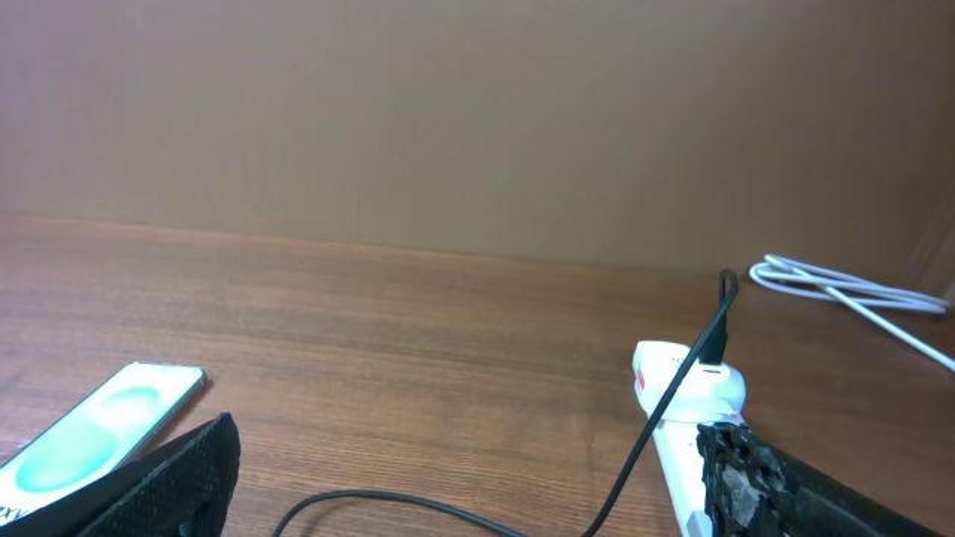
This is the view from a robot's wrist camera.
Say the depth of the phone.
Maybe 13.1 in.
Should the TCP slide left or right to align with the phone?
Left.
